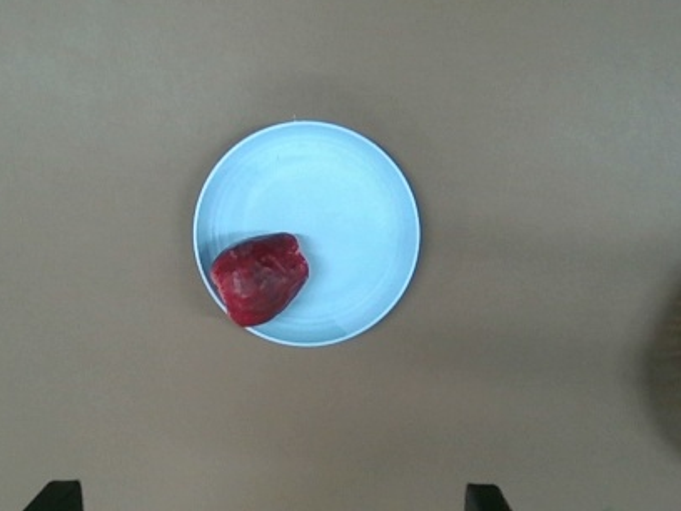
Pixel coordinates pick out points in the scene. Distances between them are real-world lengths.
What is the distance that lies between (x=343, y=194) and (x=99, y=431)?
0.334 meters

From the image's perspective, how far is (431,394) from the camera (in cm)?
62.7

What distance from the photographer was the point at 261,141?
56.9 centimetres

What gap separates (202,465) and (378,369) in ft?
0.654

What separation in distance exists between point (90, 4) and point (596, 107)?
0.454 metres

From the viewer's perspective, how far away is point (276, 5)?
56.4 centimetres

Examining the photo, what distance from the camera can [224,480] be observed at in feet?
2.084

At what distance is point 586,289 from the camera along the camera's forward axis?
24.19 inches

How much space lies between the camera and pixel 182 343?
0.611 meters

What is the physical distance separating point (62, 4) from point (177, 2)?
101mm

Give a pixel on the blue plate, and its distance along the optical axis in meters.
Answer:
(334, 196), 0.587 meters

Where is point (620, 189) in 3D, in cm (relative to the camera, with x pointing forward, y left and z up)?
(60.0, -25.4, 6.0)

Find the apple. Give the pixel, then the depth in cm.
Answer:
[261,279], 52.1 cm

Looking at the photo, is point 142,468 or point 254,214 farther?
point 142,468

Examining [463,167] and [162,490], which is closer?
[463,167]

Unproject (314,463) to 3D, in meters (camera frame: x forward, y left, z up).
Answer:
(0.635, 0.026, -0.207)

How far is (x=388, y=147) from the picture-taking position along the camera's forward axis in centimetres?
58.7

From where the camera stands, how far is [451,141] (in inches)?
23.14

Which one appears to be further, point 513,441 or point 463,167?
point 513,441
